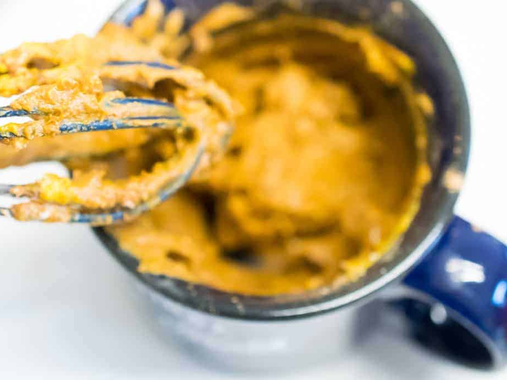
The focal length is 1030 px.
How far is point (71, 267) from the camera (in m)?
0.307
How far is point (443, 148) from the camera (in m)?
0.247
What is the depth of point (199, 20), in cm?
27.1
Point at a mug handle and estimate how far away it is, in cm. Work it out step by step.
Location: (469, 296)
Opposite edges: (439, 238), (502, 363)
Size in the image = sqrt((502 - 439)**2 + (363 - 238)**2) = 140 px
Real size ~ 3.3 cm
Depth = focal length * real size / size in the image = 1030 * 3.3 / 140 = 24.3 cm
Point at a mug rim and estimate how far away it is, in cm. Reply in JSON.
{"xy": [334, 294], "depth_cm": 23.1}
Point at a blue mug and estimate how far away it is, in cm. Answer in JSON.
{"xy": [433, 247], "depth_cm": 24.0}
